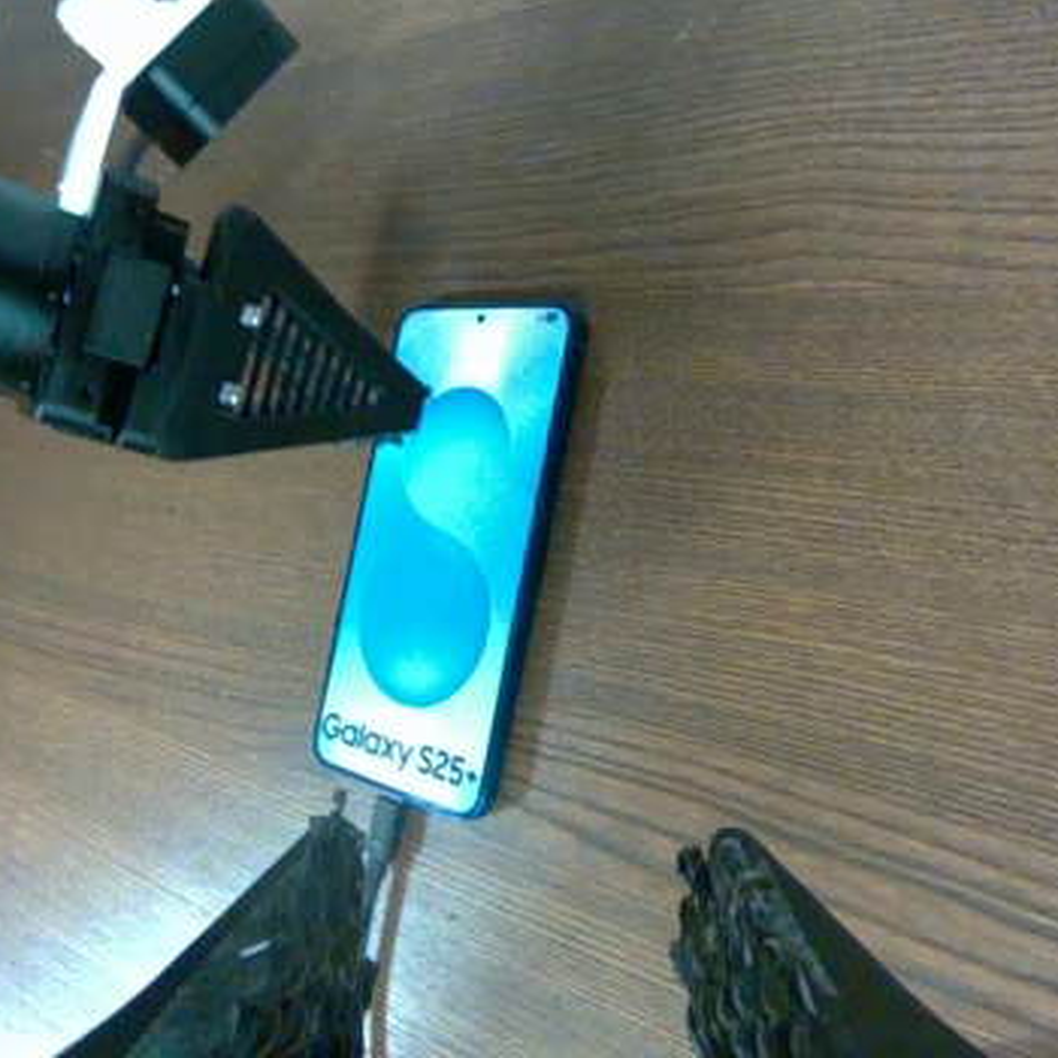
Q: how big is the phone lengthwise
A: 15.6 centimeters.
